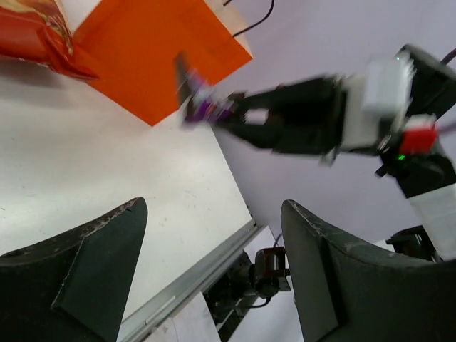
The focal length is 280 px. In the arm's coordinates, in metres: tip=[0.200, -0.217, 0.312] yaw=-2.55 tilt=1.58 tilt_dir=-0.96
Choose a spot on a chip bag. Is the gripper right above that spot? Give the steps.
Chip bag: at (35, 35)
Going straight down, the gripper lands: left of the image
Error right in the image ~ -0.116 m (measured in the arm's xy plane; from this camera angle, the point appears right of the landing spot)
Error up in the image ~ 0.270 m
Image right, in the arm's axes = (cos(yaw), sin(yaw)) = (cos(-2.55), sin(-2.55)) = (-0.830, -0.558)
Image up, in the arm's axes = (-sin(yaw), cos(yaw)) = (0.558, -0.830)
Move = error right * image right + error up * image up = -0.116 * (-0.830, -0.558) + 0.270 * (0.558, -0.830) = (0.247, -0.159) m
New position = tip + move = (0.200, -0.217) + (0.247, -0.159) = (0.447, -0.376) m
Distance to move = sqrt(0.247**2 + (-0.159)**2) = 0.294 m
Lined up (within 0.02 m)? 0.294 >= 0.02, so no
